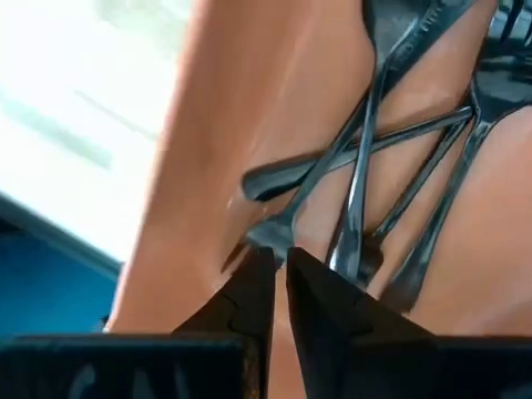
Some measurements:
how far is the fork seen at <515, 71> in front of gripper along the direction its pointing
2.8 centimetres
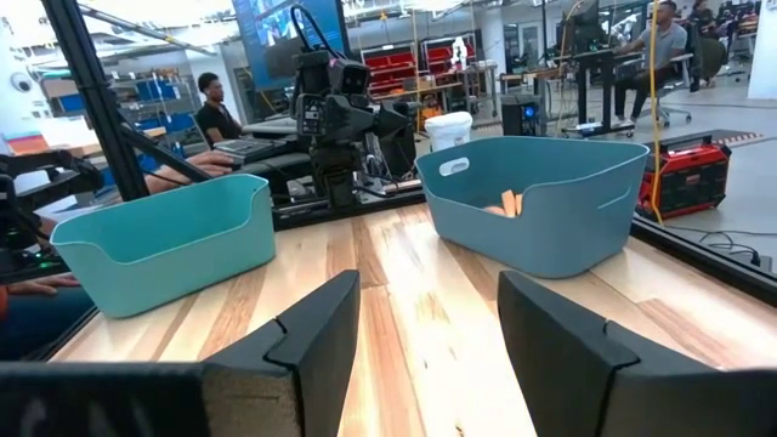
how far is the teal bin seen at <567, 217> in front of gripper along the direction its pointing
28.7 centimetres
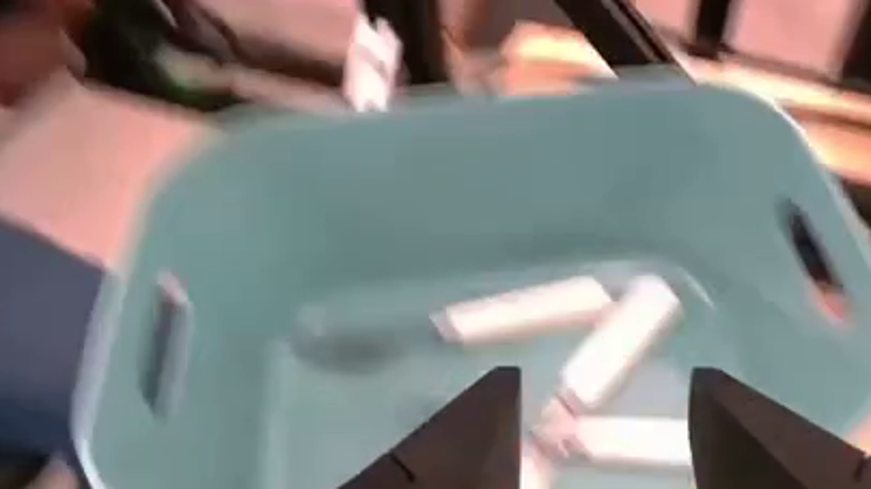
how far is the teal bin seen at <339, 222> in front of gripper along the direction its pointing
22.9 centimetres
